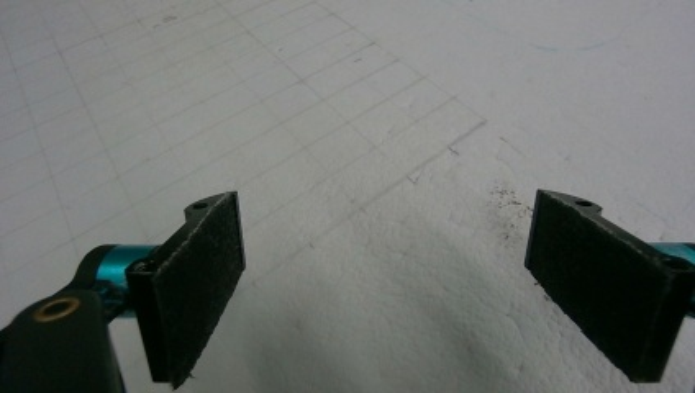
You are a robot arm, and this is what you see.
* **nearer to lens (point x=63, y=197 / point x=164, y=100):** point x=63, y=197
* **depth at point x=431, y=20:** 20.4 cm
* **point x=431, y=20 / point x=63, y=197 distance:** 20.5 cm
* **point x=208, y=351 z distance from camera:** 11.3 cm
* **point x=587, y=341 depth from viewpoint:** 10.8 cm
